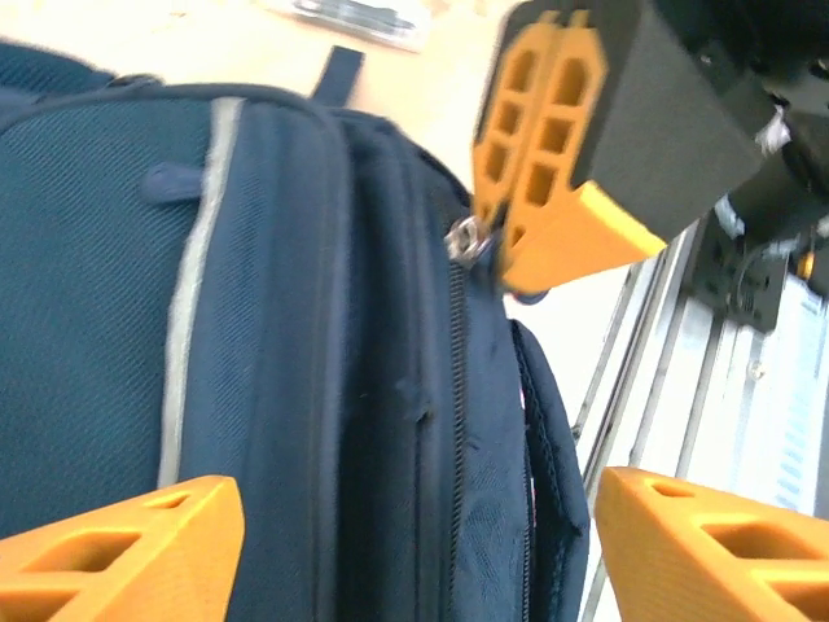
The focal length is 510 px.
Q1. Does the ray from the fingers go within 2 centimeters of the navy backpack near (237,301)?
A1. no

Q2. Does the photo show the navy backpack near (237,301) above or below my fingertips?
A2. above

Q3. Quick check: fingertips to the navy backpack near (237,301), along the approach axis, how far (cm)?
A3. 5.9 centimeters

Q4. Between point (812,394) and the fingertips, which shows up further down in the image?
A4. the fingertips

